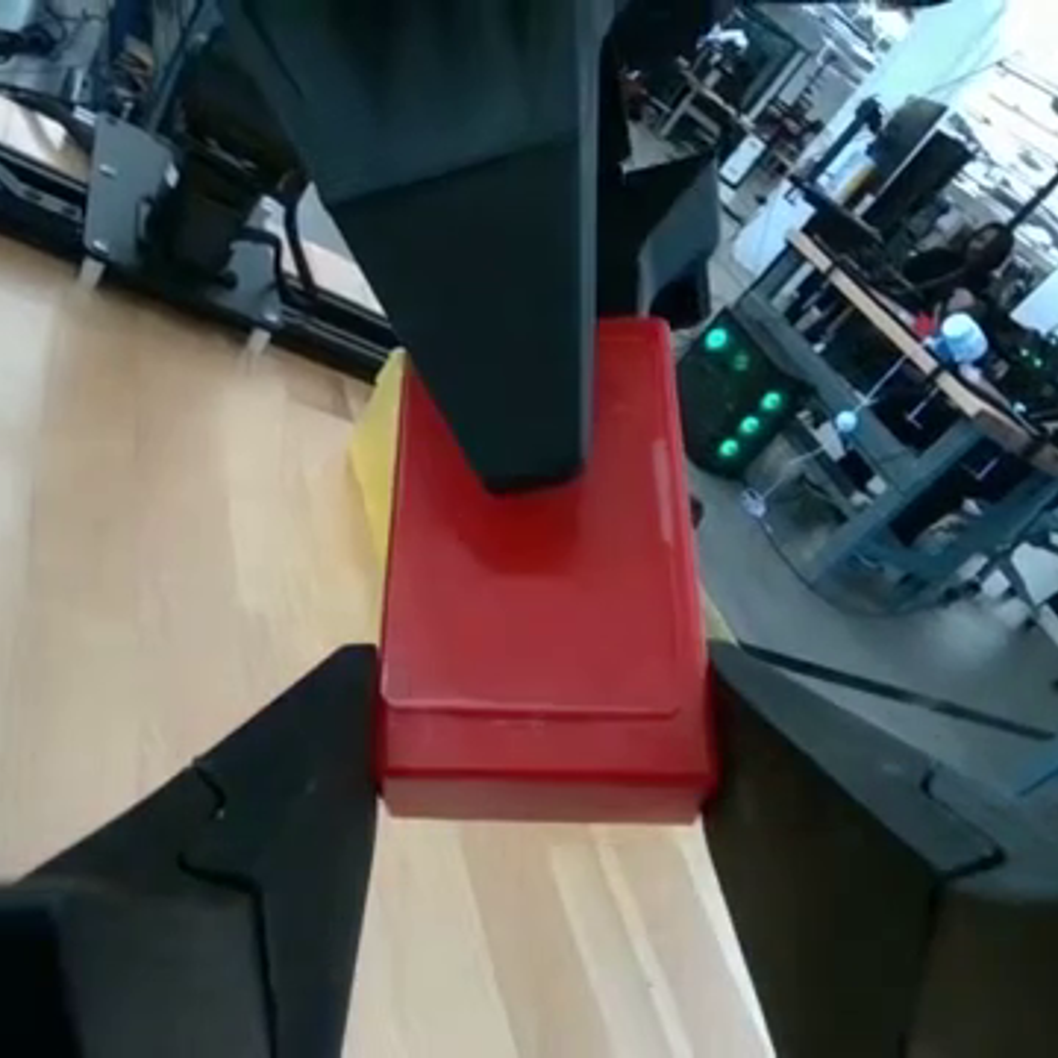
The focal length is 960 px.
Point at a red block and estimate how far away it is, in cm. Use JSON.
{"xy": [548, 724], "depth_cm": 9.6}
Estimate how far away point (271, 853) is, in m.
0.063
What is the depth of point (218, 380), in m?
0.562
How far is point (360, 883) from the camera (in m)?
0.092
